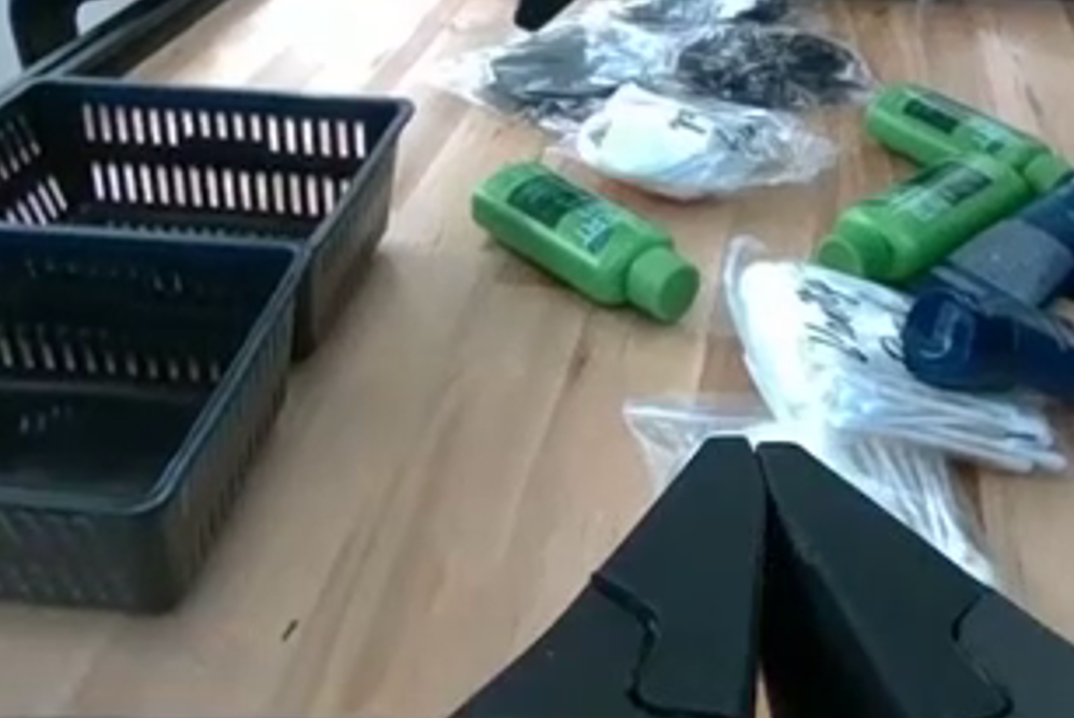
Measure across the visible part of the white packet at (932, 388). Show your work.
Physical size ≈ 10.4 cm
Opposite edges: (734, 317), (1050, 430)
Apparent size = √((1050 - 734)² + (430 - 317)²) = 336 px
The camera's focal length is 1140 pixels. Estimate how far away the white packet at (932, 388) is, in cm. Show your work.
Depth = focal length · physical size / apparent size = 1140 · 10.4 / 336 = 35.3 cm
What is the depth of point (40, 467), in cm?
34.7
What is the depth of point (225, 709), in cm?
27.5
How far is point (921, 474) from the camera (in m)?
0.327
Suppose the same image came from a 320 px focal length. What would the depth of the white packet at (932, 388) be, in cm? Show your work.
Depth = focal length · physical size / apparent size = 320 · 10.4 / 336 = 9.9 cm
